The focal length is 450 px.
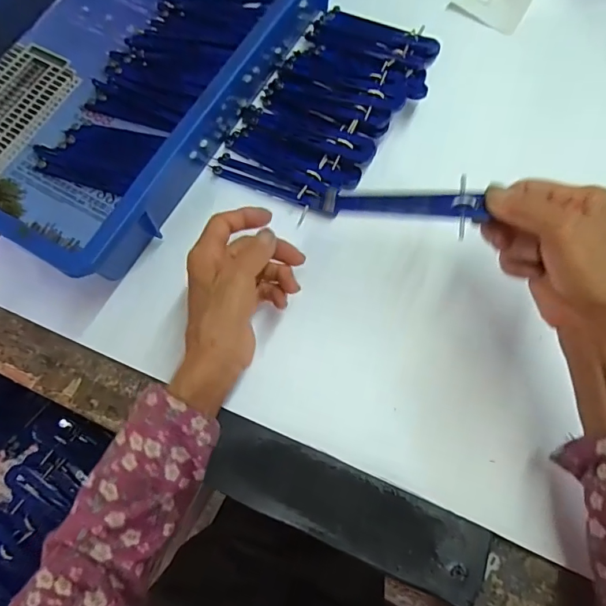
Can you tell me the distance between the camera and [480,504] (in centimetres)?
32.2

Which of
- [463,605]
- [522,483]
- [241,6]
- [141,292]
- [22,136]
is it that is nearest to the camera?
[463,605]

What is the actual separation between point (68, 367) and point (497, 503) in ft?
1.103

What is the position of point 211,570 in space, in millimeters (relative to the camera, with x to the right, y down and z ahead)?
(-101, 288, 492)

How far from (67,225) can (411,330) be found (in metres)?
0.309

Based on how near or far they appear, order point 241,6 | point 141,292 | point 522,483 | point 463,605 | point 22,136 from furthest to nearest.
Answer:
point 241,6
point 22,136
point 141,292
point 522,483
point 463,605

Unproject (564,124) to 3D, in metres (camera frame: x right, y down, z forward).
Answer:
(0.243, -0.168, 0.432)

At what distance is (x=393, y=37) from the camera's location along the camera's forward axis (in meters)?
0.458

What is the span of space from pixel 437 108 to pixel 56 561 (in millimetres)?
468

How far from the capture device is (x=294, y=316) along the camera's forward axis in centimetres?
36.6

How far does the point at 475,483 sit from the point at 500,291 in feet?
0.481

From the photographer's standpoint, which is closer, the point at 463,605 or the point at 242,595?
the point at 463,605

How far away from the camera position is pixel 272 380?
1.134 feet

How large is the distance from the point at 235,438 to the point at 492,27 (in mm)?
472

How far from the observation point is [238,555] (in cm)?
50.4

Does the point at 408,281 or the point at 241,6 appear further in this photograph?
the point at 241,6

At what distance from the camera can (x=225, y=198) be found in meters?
0.402

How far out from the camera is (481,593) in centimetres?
31.0

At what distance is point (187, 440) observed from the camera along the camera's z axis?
271 millimetres

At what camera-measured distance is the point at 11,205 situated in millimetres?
397

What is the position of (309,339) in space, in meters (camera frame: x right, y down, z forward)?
(0.004, 0.028, 0.362)

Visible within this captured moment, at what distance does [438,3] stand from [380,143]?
0.641 ft
